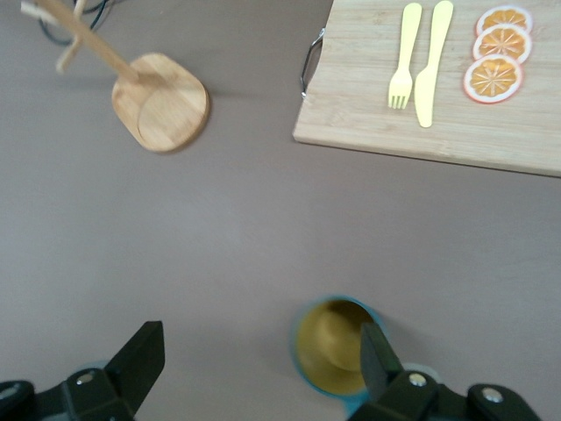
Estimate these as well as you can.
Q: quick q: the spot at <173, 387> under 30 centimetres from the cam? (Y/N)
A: N.
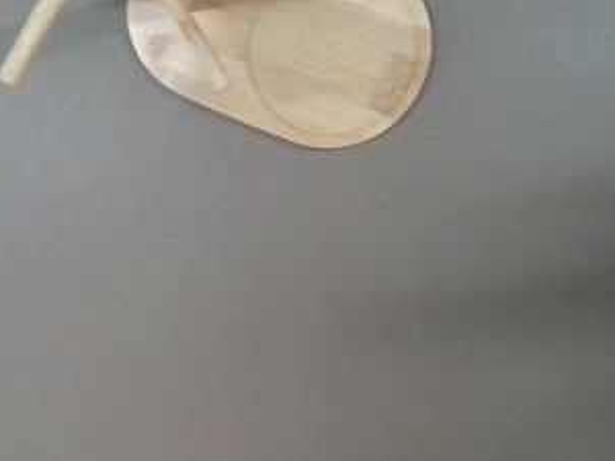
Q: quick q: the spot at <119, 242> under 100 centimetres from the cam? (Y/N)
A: Y.
